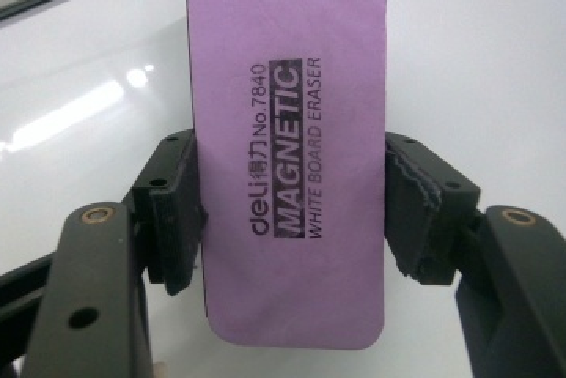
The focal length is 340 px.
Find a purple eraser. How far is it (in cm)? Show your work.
Location: (290, 54)
Opposite edges: (200, 174), (384, 174)
Size in pixels = 384 − 200 = 184 px
Real size ≈ 5.3 cm
Depth = focal length × real size ÷ size in pixels = 340 × 5.3 ÷ 184 = 9.8 cm
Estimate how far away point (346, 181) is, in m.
0.097
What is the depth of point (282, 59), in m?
0.093
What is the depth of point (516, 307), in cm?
5.5
